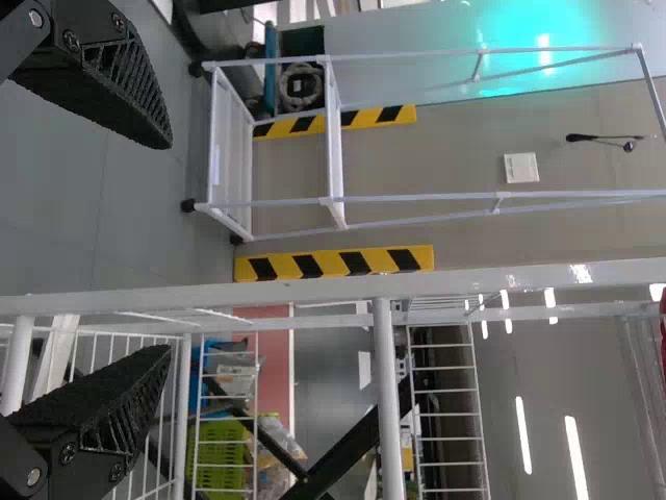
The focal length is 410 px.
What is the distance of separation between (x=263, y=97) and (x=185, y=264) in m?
0.90

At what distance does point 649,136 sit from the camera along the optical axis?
147.9cm

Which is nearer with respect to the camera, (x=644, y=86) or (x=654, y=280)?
(x=654, y=280)

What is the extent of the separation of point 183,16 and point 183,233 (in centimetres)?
78.9

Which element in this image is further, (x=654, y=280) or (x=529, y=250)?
(x=529, y=250)

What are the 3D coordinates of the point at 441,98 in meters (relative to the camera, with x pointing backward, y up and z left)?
(-1.684, 0.610, -0.453)

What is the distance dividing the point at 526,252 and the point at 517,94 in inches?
25.95

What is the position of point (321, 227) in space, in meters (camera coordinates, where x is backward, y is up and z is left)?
(-1.619, 0.073, 0.044)

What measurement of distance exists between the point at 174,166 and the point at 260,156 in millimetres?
477

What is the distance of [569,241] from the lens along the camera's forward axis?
4.714 feet

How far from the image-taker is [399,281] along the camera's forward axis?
0.27 m

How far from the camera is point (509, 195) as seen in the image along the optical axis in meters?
1.36

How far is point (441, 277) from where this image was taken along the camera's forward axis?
0.26 metres

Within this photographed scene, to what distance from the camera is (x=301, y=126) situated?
1.76 m

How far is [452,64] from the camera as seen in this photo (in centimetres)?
172.2

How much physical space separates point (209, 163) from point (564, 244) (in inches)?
50.26

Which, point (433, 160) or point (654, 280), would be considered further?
point (433, 160)

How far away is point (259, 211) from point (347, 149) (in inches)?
17.55

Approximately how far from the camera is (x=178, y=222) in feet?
4.43

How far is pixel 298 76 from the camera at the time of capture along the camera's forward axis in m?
1.84

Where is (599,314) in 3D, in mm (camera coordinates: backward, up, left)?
(-473, -80, -313)
